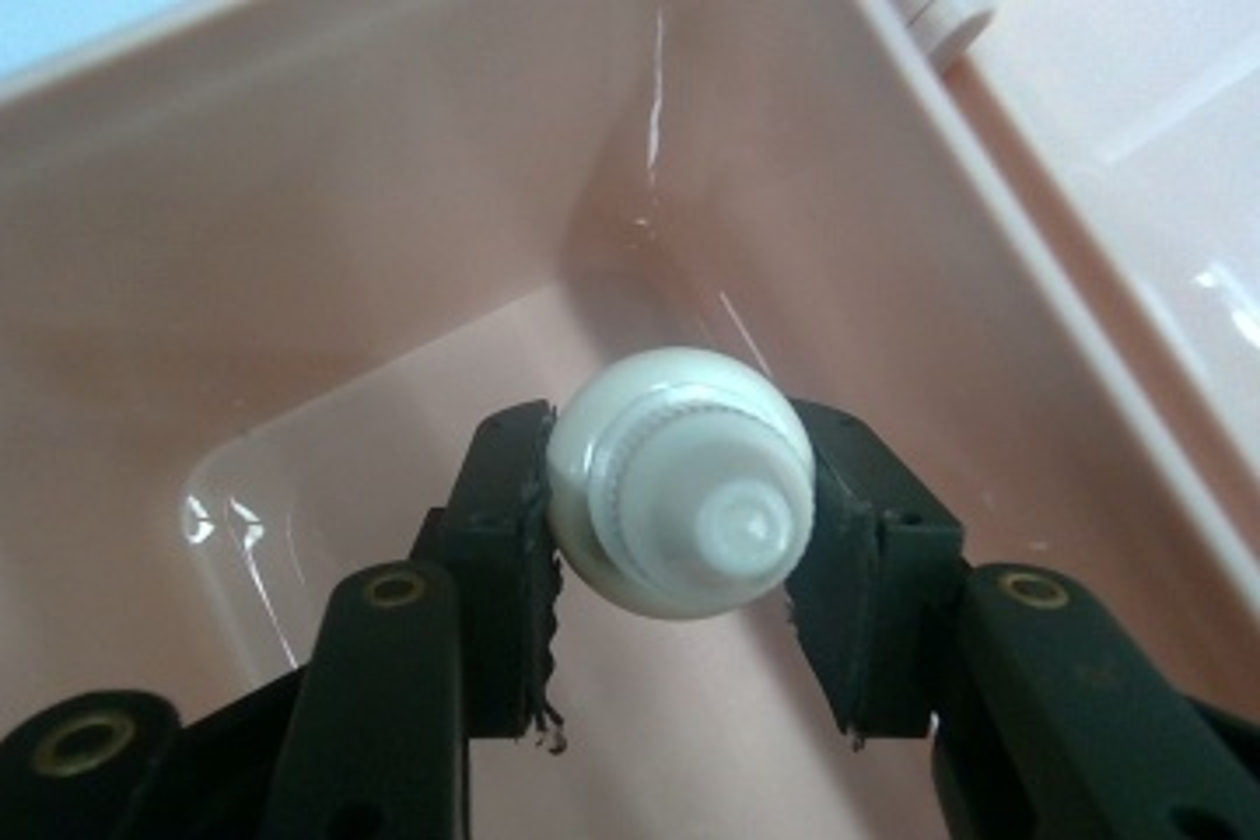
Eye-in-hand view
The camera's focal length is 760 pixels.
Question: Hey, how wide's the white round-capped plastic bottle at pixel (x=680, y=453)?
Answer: 2.8 cm.

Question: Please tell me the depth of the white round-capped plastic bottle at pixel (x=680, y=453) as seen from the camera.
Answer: 7.9 cm.

